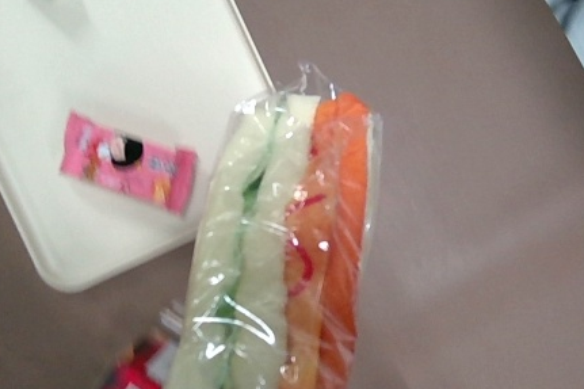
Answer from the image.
To slide the tray at pixel x=144, y=46 to the horizontal centre of the photo, which way should it move, left or right?
right
Measured horizontally, which side edge of the photo is a longer distance from the pink snack pack: right or left?
right
